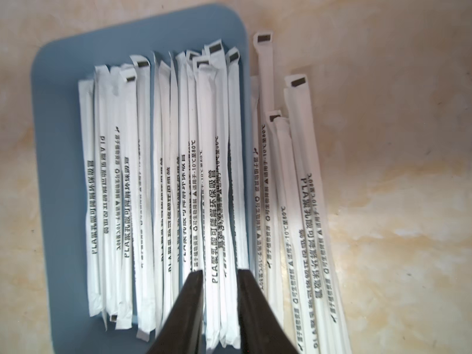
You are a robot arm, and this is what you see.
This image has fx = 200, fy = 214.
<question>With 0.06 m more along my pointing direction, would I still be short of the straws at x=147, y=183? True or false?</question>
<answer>True</answer>
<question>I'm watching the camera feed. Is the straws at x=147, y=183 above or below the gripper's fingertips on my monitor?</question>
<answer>Above</answer>
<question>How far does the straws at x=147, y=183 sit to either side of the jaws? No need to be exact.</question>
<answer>6 cm to the left</answer>
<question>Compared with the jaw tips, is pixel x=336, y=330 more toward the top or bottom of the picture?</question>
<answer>Bottom</answer>
